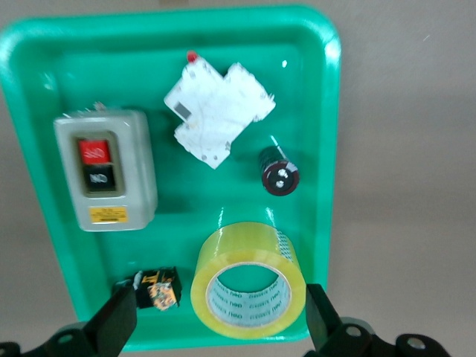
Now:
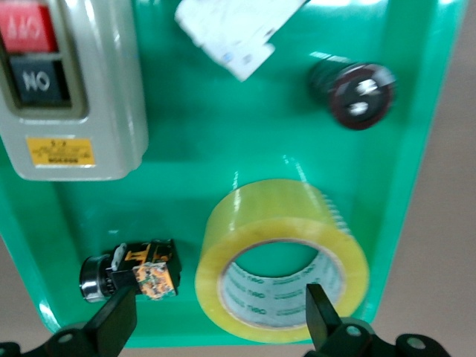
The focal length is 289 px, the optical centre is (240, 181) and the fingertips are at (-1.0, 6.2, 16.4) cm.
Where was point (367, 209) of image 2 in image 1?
[307, 241]
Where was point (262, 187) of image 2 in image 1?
[234, 228]
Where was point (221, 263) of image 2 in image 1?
[207, 280]
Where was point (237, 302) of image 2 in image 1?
[221, 309]
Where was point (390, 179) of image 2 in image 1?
[315, 221]
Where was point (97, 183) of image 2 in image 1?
[128, 232]
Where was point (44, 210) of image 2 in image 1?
[88, 250]
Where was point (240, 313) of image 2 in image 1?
[223, 317]
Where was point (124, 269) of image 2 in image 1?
[142, 288]
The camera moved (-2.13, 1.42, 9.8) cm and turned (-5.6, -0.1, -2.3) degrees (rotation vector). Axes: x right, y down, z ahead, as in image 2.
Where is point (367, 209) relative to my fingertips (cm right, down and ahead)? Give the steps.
In image 1: (307, 241)
Lens distortion: small
Corrected for the turn = (307, 241) rotated by (5.6, 0.1, 2.3) degrees = (305, 215)
Disparity in x = 305 - 367 = -62 px
Pixels from centre = 305 - 240 = 65 px
Depth = (focal length * move right - pixels from centre * move ahead) / disparity = (289 * (-2.13) - 65 * 9.8) / (-62) = (-615.57 - 637) / (-62) = -1252.57 / (-62) = 20.2 cm
Right of the camera = (x - centre x) * depth / focal length = (367 - 240) * 20.2 / 289 = 8.9 cm
Down from the camera = (y - centre y) * depth / focal length = (209 - 181) * 20.2 / 289 = 2.0 cm
Offset = (right, down, depth) - fingertips = (8.9, 2.0, 20.2) - (-1.0, 6.2, 16.4) = (9.9, -4.2, 3.8) cm
Between the fingers? no
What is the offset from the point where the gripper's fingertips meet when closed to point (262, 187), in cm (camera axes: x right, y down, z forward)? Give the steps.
In image 1: (234, 228)
Lens distortion: small
Corrected for the turn = (234, 228) rotated by (5.6, 0.1, 2.3) degrees = (233, 199)
Disparity in x = 233 - 262 = -29 px
Pixels from centre = 233 - 240 = -7 px
Depth = (focal length * move right - pixels from centre * move ahead) / disparity = (289 * (-2.13) - (-7) * 9.8) / (-29) = (-615.57 - (-68.6)) / (-29) = -546.97 / (-29) = 18.9 cm
Right of the camera = (x - centre x) * depth / focal length = (262 - 240) * 18.9 / 289 = 1.4 cm
Down from the camera = (y - centre y) * depth / focal length = (187 - 181) * 18.9 / 289 = 0.4 cm
Offset = (right, down, depth) - fingertips = (1.4, 0.4, 18.9) - (-1.0, 6.2, 16.4) = (2.4, -5.8, 2.5) cm
Between the fingers? no
